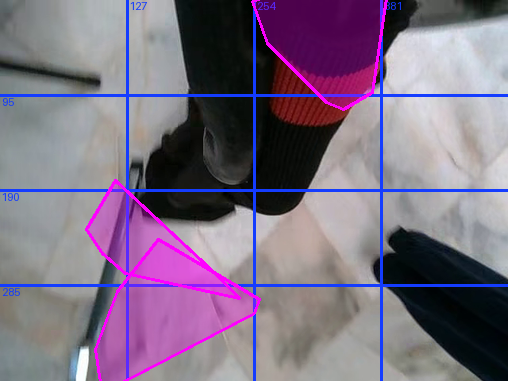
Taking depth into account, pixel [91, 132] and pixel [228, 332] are 51.2 cm apart.
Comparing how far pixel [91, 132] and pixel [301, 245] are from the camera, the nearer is pixel [91, 132].
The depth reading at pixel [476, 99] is 68.6 cm.
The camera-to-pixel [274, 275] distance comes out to 70.0 cm.
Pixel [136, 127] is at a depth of 60.9 cm.
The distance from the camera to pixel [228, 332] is 71.1 cm.
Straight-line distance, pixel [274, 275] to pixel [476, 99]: 58.8 cm.
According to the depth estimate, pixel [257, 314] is 71.3 cm from the camera.
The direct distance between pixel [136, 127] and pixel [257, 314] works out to 47.6 cm.
